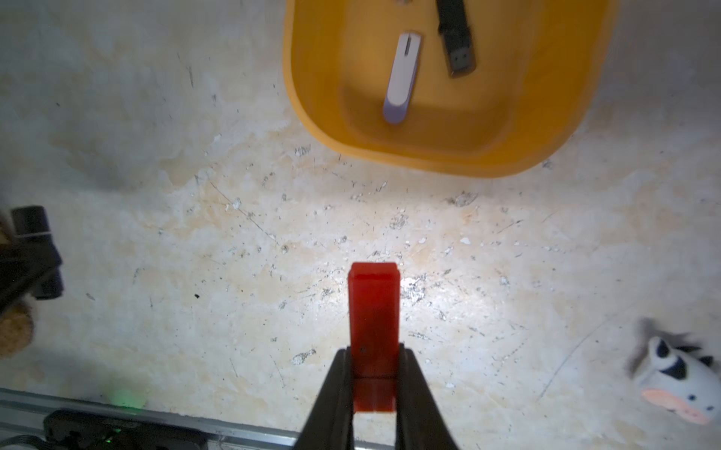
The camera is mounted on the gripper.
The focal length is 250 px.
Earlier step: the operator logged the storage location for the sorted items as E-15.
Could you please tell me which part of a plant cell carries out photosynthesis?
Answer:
The chloroplast.
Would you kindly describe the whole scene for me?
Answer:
A gripper with dark fingers is holding a red object above a pale, worn surface. A yellow-orange container with a few small items inside sits at the top, and a little cow figure is at the lower right. Some dark objects are partly visible along the left and bottom edges.
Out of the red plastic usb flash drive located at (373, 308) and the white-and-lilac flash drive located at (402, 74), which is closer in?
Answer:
the red plastic usb flash drive
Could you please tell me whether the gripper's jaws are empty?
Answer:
No, the jaws are not empty.
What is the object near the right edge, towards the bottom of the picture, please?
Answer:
It looks like a small black-and-white toy cow.
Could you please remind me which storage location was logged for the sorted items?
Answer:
The storage location logged for the sorted items was E-15.
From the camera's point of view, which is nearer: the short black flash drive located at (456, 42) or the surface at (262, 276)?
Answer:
the short black flash drive located at (456, 42)
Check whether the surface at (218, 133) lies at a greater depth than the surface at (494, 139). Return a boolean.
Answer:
true
